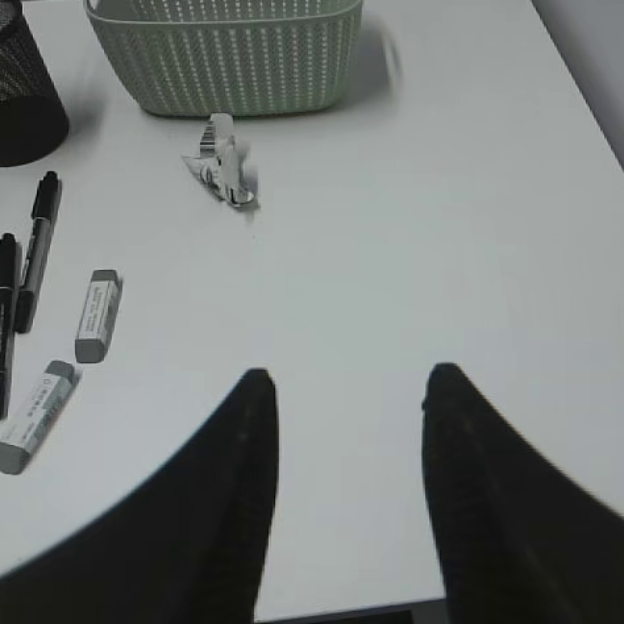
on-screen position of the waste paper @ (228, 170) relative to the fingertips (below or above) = Above.
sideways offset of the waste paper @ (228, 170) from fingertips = Left 8.0 centimeters.
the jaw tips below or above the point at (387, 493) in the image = Above.
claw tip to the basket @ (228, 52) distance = 38.8 centimeters.
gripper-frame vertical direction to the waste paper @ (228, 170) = Down.
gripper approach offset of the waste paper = 33.6 centimeters.
